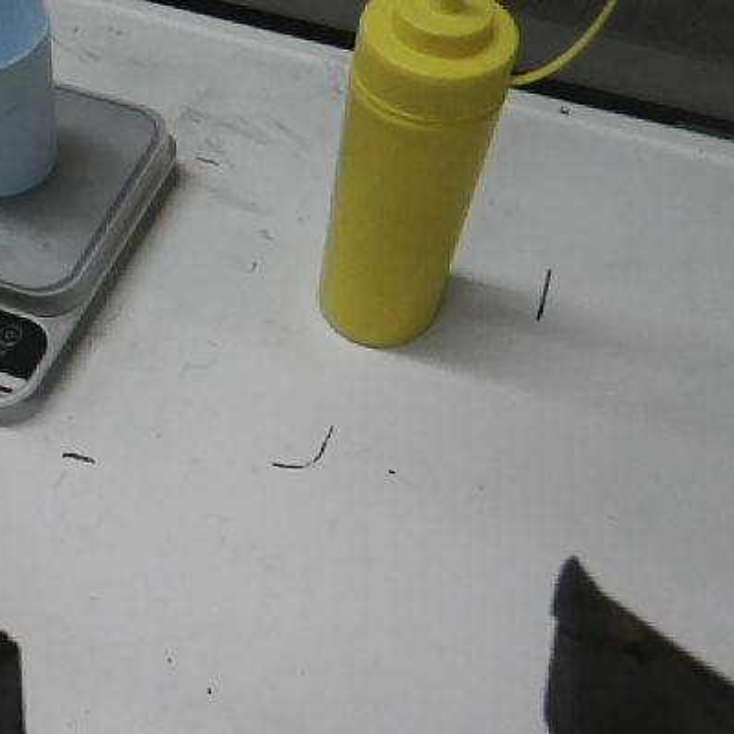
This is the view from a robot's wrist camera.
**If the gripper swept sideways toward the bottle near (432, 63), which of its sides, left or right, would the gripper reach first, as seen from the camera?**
left

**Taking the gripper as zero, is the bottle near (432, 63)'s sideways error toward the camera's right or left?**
right

